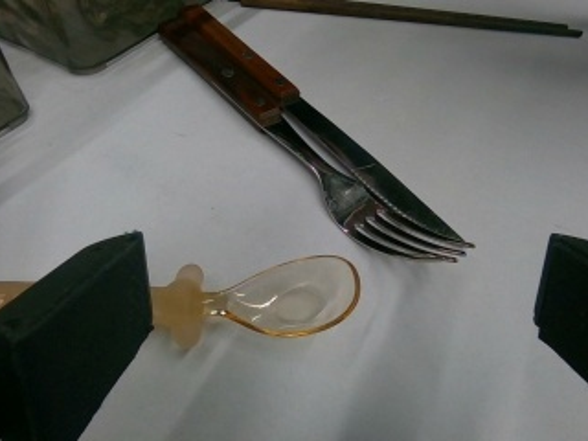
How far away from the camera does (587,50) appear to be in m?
0.276

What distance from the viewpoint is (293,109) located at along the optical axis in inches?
7.61

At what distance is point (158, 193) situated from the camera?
0.538ft

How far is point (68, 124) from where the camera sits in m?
0.183

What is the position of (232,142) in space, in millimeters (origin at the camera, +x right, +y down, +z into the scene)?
(-28, -36, 186)

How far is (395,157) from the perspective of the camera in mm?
191

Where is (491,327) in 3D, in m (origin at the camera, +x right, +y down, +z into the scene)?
(0.071, 0.039, 0.141)

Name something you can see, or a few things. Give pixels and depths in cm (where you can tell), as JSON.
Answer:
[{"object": "clear amber spoon", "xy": [285, 298]}, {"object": "fork", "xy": [377, 215], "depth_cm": 16.3}]

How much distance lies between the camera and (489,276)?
0.505 ft

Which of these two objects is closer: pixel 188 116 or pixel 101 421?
pixel 101 421

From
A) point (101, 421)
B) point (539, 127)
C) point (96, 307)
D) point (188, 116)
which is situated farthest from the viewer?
point (539, 127)

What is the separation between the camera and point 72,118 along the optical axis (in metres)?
0.186

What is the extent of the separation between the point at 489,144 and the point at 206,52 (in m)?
0.156

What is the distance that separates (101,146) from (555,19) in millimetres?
340

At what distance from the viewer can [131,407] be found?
115mm

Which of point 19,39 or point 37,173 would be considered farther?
point 19,39

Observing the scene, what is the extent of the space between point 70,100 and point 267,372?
0.159 meters
